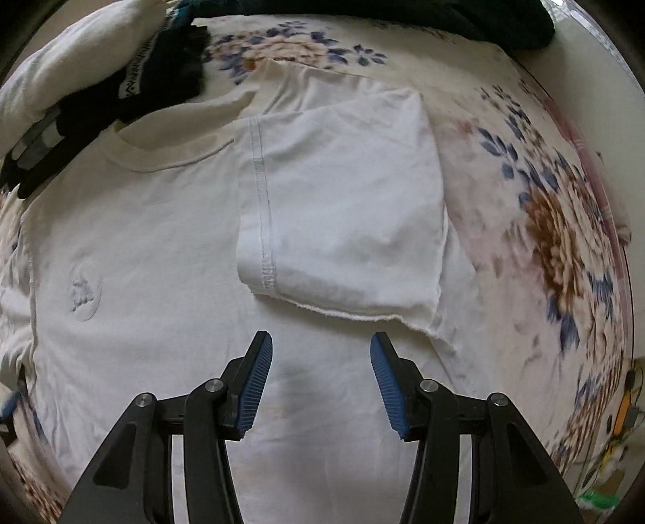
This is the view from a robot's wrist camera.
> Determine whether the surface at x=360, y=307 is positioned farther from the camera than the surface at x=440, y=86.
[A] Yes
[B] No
[B] No
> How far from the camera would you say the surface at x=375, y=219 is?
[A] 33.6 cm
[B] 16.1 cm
[B] 16.1 cm
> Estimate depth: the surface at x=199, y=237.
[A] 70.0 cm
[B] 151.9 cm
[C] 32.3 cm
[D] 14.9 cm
[D] 14.9 cm
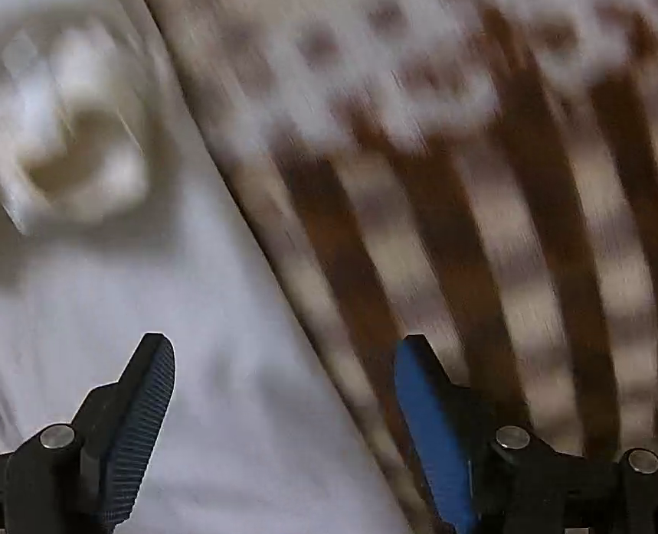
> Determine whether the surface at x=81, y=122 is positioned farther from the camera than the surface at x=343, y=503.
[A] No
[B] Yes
[A] No
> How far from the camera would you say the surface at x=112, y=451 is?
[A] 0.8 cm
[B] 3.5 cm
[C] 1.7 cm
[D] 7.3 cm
[D] 7.3 cm
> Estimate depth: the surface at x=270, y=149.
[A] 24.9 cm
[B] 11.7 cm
[B] 11.7 cm
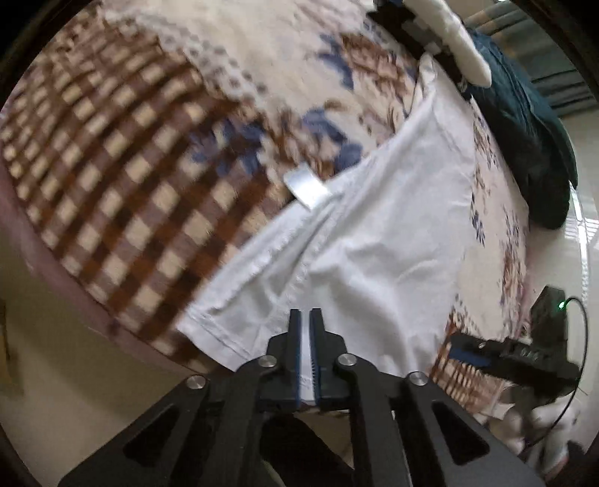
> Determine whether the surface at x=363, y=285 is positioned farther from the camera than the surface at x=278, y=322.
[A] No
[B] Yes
[B] Yes
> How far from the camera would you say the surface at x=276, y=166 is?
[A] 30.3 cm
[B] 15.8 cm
[B] 15.8 cm
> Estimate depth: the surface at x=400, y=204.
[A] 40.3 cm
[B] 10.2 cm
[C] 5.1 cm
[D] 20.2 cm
[D] 20.2 cm
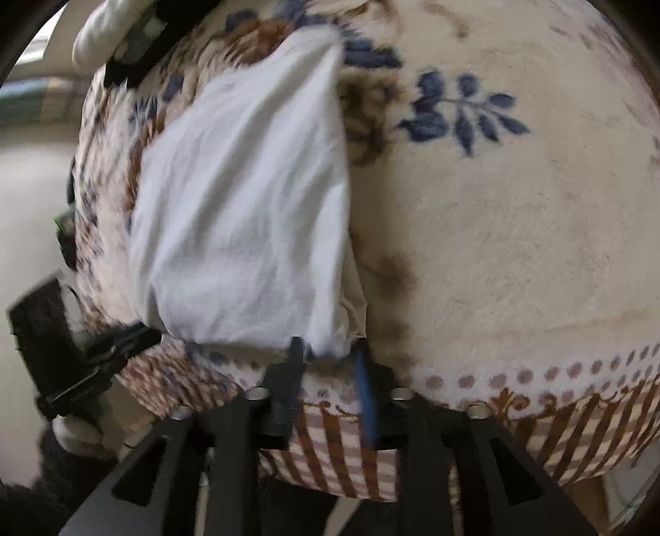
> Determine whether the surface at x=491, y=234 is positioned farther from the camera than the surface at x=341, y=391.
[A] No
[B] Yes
[A] No
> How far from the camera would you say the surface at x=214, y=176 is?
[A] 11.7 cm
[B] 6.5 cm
[A] 11.7 cm
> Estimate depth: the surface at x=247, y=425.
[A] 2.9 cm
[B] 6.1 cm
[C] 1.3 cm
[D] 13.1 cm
[B] 6.1 cm
